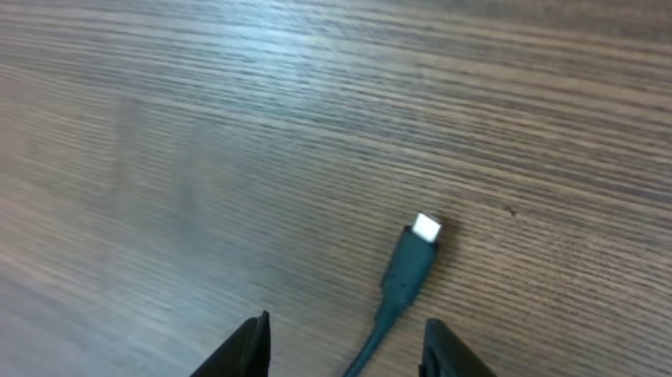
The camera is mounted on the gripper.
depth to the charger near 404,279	14.1 cm
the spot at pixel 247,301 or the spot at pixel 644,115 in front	the spot at pixel 644,115
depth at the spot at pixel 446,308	14.3 cm
